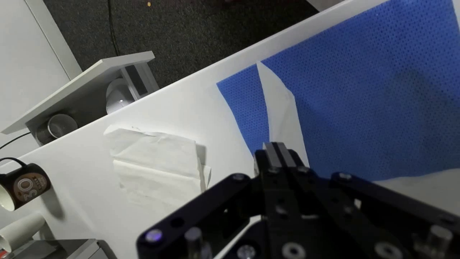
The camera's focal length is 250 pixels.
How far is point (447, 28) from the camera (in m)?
0.225
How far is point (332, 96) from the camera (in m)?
0.287
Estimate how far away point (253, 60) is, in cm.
31.4
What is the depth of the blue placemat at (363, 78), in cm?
28.8
